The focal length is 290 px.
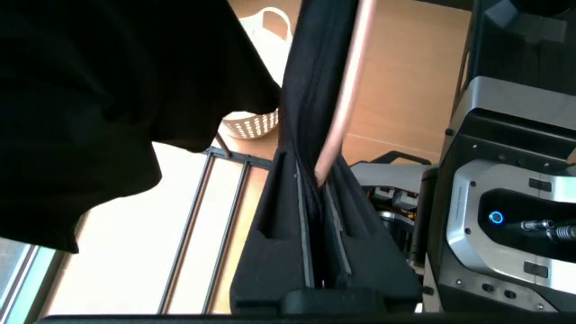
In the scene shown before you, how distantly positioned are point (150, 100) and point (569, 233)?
0.551 metres

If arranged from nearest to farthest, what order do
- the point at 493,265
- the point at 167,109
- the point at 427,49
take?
the point at 493,265 < the point at 167,109 < the point at 427,49

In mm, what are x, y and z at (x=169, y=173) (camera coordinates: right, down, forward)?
(-523, 45, 1304)

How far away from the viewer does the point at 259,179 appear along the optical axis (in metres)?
1.276

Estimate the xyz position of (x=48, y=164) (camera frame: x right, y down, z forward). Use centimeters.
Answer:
(-32.9, 0.1, 39.5)

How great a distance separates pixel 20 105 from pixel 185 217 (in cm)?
100.8

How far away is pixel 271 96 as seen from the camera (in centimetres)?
55.4

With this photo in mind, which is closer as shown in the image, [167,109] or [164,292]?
[167,109]

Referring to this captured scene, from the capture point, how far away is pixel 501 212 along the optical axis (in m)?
0.381

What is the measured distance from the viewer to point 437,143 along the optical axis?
4.338ft

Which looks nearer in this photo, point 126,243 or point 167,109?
point 167,109

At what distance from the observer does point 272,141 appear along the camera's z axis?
1319 millimetres

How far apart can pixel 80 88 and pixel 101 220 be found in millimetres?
1163

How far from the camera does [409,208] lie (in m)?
1.074

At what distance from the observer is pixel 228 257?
1.197 metres

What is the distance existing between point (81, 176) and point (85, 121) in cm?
16.0

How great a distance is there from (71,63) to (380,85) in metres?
1.354

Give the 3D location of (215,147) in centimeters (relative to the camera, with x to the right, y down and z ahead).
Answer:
(-31.6, -7.3, 130.7)

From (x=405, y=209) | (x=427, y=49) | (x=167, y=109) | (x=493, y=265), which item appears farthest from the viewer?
(x=427, y=49)

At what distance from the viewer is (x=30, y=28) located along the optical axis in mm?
232

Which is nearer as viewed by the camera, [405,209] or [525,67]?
[525,67]

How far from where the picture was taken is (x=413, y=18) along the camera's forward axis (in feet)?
4.948

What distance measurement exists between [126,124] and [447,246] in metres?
0.458
